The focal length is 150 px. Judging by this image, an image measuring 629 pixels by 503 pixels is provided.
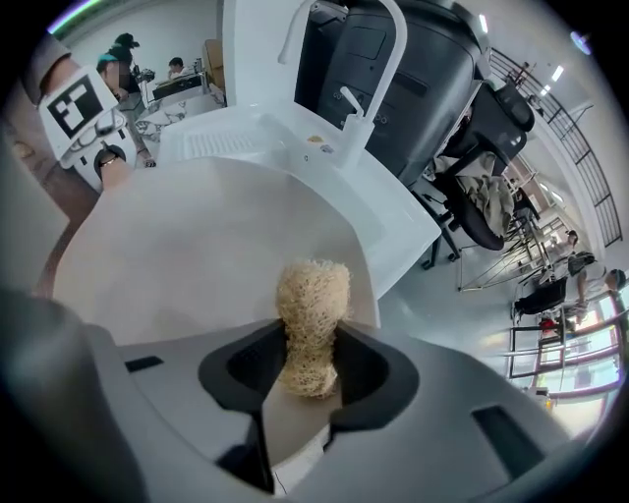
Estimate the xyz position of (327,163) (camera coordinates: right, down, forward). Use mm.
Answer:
(37, -201, 322)

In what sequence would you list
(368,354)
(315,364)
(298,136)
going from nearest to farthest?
(368,354) → (315,364) → (298,136)

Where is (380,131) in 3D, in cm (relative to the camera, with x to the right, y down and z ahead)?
(25.9, -44.3, 44.5)

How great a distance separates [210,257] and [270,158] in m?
0.360

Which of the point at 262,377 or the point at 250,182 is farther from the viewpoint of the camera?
the point at 250,182

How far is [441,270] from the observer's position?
0.869m

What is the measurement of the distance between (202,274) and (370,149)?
68.5 centimetres

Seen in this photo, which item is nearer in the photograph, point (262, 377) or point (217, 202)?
point (262, 377)

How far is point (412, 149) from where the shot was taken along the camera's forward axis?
1.430 feet

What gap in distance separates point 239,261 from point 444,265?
130.2 centimetres

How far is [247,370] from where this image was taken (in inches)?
2.40

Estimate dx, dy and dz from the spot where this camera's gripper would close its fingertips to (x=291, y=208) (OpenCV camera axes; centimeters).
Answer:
(-2.3, -11.0, 10.0)

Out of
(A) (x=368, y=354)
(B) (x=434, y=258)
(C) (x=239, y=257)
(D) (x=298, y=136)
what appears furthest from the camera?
(B) (x=434, y=258)

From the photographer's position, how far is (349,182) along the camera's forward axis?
0.302 metres

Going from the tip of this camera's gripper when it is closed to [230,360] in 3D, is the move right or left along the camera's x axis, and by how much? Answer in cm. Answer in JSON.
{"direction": "left", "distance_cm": 2.8}

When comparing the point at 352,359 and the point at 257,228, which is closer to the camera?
the point at 352,359

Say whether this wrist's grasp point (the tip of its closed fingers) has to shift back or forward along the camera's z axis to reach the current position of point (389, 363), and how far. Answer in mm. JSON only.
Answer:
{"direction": "back", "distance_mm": 56}

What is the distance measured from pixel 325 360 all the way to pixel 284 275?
70 mm

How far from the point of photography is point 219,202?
0.634 ft

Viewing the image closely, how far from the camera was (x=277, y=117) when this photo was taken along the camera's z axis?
39.1cm

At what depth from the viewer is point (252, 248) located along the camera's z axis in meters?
0.202

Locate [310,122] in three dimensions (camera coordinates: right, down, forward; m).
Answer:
(-0.007, -0.396, 0.383)

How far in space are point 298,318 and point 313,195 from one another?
152mm

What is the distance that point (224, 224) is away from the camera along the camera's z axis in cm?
19.5

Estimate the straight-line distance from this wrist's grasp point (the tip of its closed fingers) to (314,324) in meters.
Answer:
0.015

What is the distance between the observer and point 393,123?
396 mm

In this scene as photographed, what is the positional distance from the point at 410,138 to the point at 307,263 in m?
0.620
